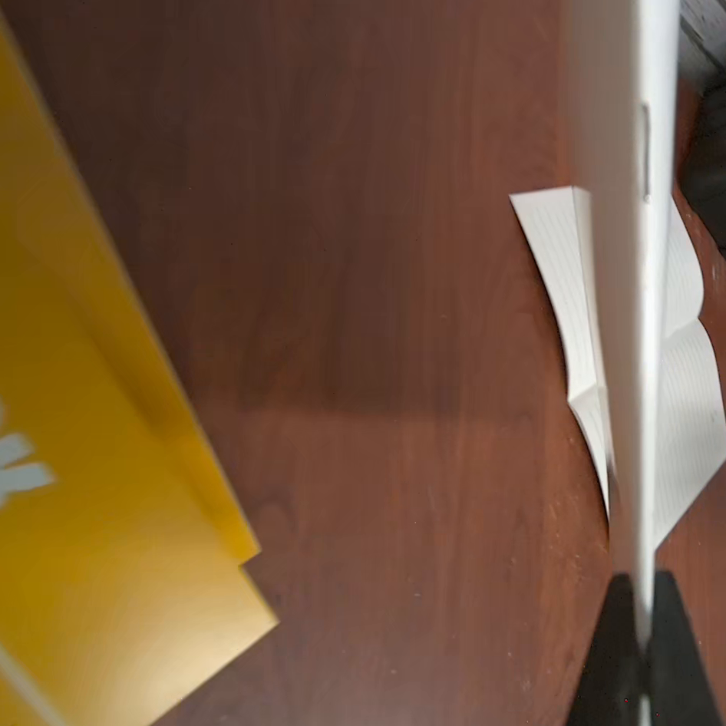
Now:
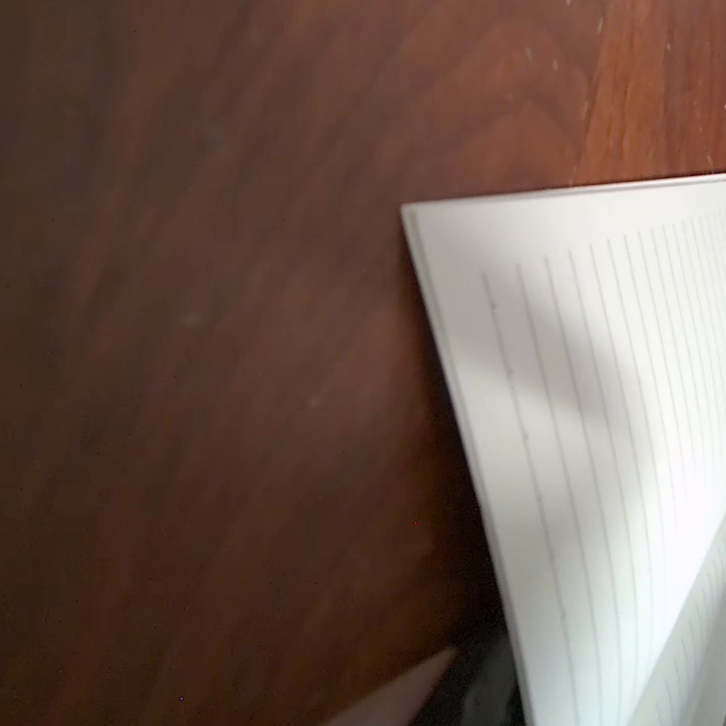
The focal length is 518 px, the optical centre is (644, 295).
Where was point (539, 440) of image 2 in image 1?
[556, 250]
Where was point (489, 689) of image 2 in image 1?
on the gripper
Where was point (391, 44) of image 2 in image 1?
[508, 165]
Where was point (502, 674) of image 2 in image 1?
on the gripper
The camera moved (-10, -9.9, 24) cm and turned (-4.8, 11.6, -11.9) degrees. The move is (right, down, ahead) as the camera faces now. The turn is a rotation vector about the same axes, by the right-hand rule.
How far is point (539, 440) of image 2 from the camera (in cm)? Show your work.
In image 1: (556, 250)
Lens distortion: small, but non-square pixels can throw off triangulation
Depth by eye: about 9.0 cm
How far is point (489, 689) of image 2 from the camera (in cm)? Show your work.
In image 1: it moves with the camera, so can't triangulate
Depth by eye: about 6.8 cm
